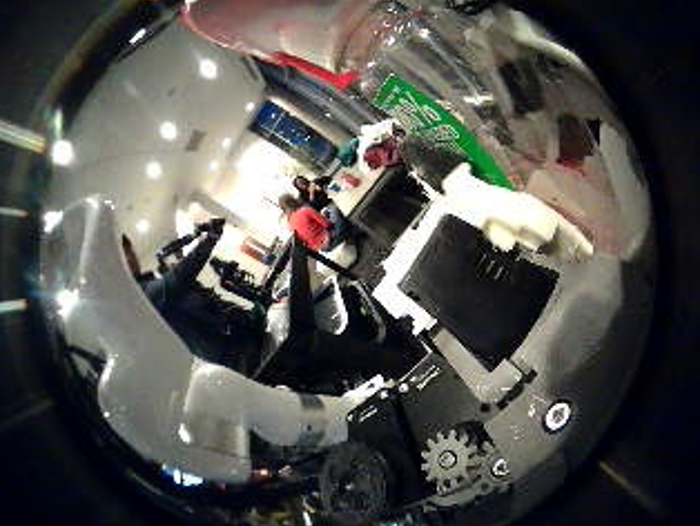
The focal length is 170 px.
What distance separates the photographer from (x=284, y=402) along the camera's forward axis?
7.54 inches

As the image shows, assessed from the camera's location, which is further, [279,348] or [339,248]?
[339,248]

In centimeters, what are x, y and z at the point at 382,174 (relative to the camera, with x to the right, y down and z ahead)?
(22.4, -60.6, 107.0)

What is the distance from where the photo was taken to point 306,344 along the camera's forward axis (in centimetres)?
46.9

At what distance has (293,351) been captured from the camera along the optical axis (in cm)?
45.6

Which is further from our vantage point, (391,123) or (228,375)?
(391,123)

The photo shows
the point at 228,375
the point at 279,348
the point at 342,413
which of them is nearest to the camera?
the point at 228,375

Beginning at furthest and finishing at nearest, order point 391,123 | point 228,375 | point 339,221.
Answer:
point 339,221, point 391,123, point 228,375

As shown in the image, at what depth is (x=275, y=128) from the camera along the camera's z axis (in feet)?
15.289

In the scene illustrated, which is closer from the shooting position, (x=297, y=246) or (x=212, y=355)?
(x=212, y=355)

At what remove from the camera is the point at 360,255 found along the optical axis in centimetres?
203.2

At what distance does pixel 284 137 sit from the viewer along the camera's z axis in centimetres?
490.9

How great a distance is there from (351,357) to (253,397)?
415 millimetres

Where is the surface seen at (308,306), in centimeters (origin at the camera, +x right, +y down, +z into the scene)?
(-15.1, 16.0, 60.1)

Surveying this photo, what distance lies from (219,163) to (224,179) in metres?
0.620

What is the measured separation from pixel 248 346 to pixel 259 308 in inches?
8.21

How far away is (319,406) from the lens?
22.5 centimetres

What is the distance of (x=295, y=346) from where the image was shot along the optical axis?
0.451 metres

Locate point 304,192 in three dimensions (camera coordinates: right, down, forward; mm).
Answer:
(-656, -1010, 2273)

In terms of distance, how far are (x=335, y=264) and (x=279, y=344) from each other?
827mm

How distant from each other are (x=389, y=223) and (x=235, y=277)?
1531 millimetres

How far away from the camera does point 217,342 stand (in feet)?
1.980

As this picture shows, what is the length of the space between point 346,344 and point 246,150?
6.893 m
